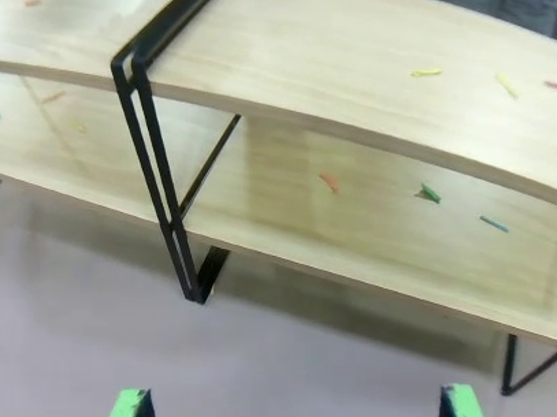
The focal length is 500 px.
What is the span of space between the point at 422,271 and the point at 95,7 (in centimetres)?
38.9

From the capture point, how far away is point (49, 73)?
0.356 meters

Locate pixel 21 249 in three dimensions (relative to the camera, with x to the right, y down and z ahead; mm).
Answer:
(-374, 51, 650)

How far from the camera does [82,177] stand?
51.8cm

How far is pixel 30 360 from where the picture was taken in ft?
1.813

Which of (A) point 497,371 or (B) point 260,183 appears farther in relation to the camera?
(A) point 497,371

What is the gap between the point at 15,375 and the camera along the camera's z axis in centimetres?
54.0

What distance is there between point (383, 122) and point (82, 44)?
24.6cm

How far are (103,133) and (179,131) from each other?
0.307 ft

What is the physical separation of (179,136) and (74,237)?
0.238 metres

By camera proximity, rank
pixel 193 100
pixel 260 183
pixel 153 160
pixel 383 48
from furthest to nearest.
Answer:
pixel 260 183, pixel 153 160, pixel 383 48, pixel 193 100

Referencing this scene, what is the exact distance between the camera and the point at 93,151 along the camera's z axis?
0.542m

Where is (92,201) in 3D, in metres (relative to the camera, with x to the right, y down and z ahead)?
(-0.196, -0.010, 0.497)

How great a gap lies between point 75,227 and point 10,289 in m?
0.130

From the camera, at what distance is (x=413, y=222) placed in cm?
48.3

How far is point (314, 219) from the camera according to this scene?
483mm

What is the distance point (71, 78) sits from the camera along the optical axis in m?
0.352

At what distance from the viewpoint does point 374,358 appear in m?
0.561

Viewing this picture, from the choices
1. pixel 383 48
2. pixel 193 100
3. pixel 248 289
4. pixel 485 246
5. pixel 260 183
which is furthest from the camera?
pixel 248 289

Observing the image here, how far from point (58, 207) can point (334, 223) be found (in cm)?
44.2

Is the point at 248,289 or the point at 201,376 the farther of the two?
the point at 248,289

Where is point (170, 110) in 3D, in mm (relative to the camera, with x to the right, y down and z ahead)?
(-131, -122, 586)

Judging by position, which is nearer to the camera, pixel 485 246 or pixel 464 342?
pixel 485 246
